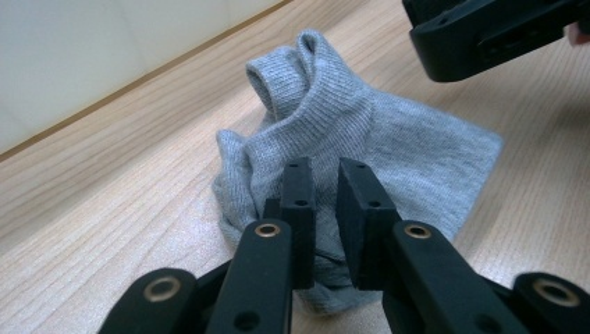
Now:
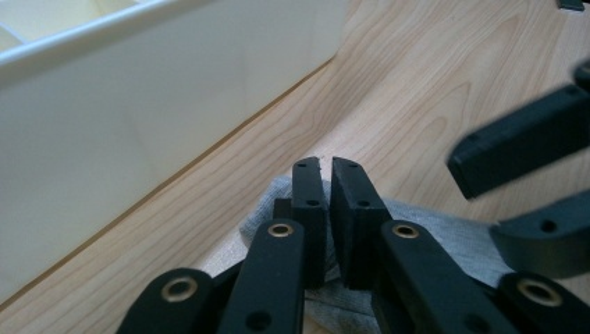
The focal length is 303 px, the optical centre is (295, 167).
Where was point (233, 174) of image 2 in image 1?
[213, 72]
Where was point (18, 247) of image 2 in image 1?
[27, 95]
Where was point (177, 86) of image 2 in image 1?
out of view
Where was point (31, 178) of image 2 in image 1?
[33, 31]
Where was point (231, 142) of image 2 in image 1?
[215, 48]
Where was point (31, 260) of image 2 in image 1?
[38, 113]
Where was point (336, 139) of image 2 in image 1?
hidden
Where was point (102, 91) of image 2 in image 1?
out of view
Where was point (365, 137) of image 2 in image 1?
[338, 49]
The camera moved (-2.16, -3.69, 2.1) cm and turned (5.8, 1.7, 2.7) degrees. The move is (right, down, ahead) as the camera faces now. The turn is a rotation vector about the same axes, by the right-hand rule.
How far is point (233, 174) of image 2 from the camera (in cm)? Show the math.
Same point in image 1: (213, 72)
Lens distortion: small
Without the rotation = (213, 72) rotated by (-5.8, -1.7, -2.7) degrees = (202, 108)
Shift in y = 108 - 174 = -66 px
Pixels from centre = 108 - 167 = -59 px
Depth = (focal length · move down - pixels from centre · move ahead) / shift = (303 · (-3.69) - (-59) · 2.1) / (-66) = (-1118.07 - (-123.9)) / (-66) = -994.17 / (-66) = 15.1 cm
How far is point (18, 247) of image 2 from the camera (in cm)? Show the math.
Same point in image 1: (27, 95)
Lens distortion: small
Without the rotation = (27, 95) rotated by (-5.8, -1.7, -2.7) degrees = (13, 138)
Shift in y = 138 - 247 = -109 px
Pixels from centre = 138 - 167 = -29 px
Depth = (focal length · move down - pixels from centre · move ahead) / shift = (303 · (-3.69) - (-29) · 2.1) / (-109) = (-1118.07 - (-60.9)) / (-109) = -1057.17 / (-109) = 9.7 cm
